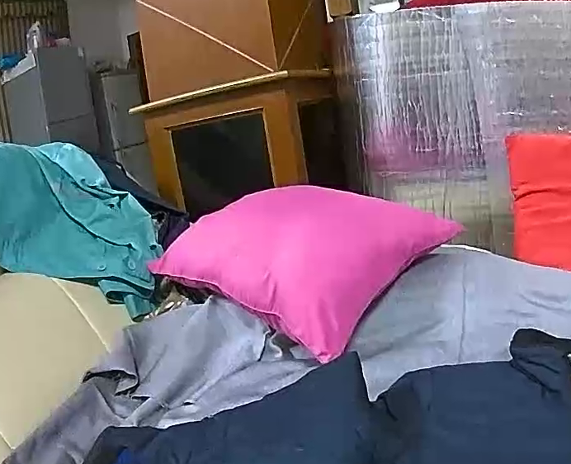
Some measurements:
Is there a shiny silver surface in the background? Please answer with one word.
Yes
I'd like the distance from the camera to the pink cushion at (x=307, y=258). A rough figure will do. Tell me briefly.
The depth is 29 in.
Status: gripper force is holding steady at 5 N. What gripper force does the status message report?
The reported gripper force is 5 N.
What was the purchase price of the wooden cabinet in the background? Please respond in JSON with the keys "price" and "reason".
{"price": null, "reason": "The price cannot be determined from the photo."}
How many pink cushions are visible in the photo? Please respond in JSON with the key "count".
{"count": 1}
